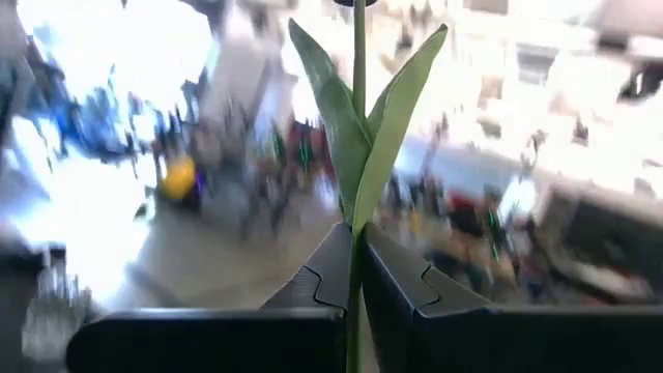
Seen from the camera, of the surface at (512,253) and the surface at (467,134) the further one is the surface at (467,134).
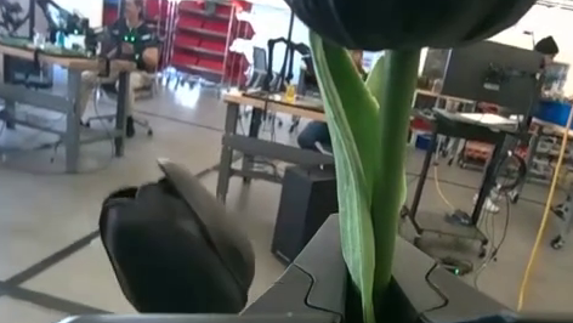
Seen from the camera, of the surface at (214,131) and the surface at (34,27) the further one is the surface at (214,131).
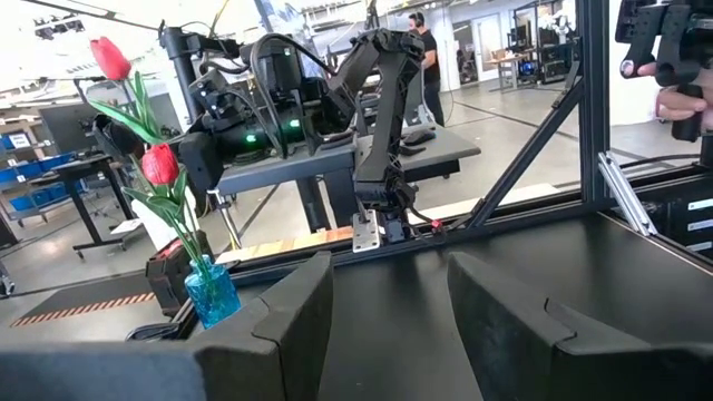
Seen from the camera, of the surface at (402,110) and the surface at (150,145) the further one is the surface at (402,110).
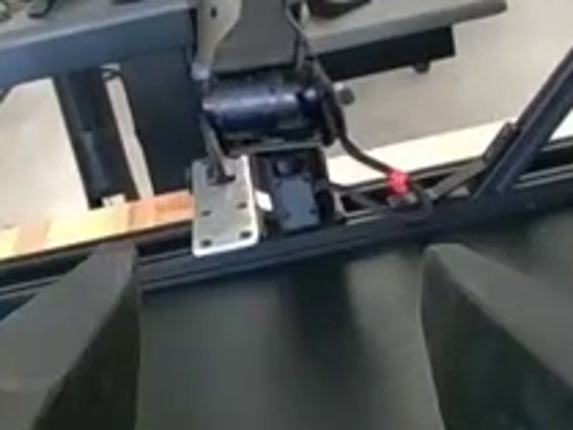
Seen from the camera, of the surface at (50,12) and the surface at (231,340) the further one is the surface at (50,12).
